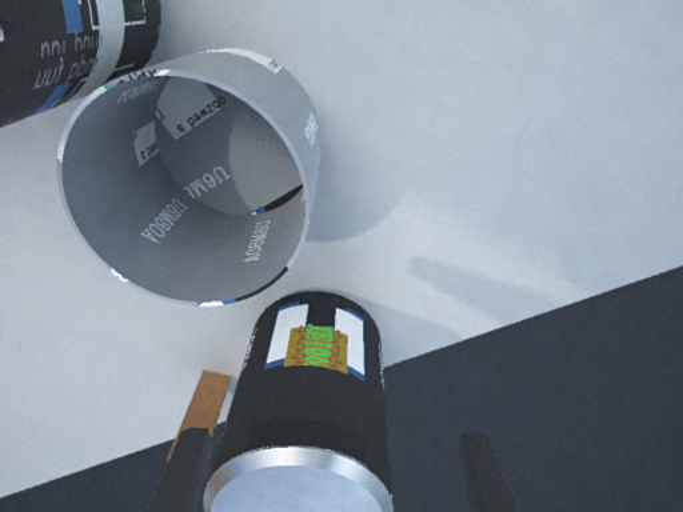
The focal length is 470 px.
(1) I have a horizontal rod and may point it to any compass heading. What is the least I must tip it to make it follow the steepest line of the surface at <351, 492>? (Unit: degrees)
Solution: 0
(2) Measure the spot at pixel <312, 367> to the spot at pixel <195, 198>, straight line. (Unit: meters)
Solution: 0.101
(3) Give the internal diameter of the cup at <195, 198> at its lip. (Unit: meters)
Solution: 0.078
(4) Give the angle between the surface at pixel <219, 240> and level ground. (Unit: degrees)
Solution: 89
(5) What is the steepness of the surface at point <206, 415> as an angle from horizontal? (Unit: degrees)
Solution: 90
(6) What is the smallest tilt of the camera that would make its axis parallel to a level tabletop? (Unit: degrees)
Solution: 61
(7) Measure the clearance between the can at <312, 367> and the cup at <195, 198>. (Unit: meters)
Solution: 0.045
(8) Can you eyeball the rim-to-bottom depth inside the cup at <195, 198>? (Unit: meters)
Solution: 0.076
